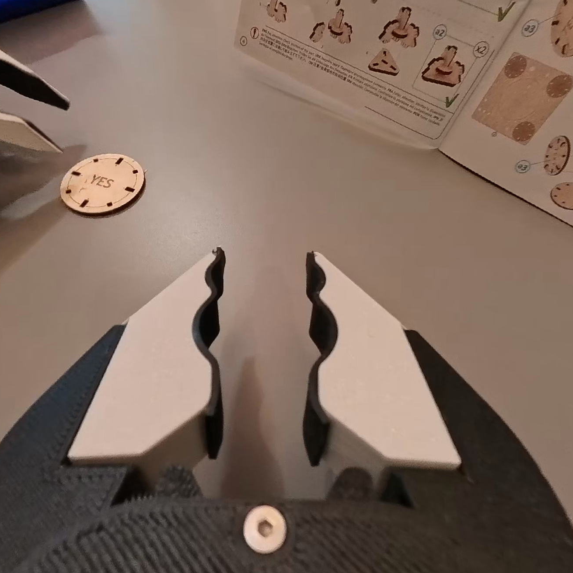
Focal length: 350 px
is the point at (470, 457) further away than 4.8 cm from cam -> yes
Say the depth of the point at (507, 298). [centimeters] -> 20 cm
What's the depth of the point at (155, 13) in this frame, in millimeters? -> 336 mm
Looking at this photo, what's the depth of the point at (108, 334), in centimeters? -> 9 cm
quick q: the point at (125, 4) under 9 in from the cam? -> no
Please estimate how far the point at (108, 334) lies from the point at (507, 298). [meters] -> 0.20 m
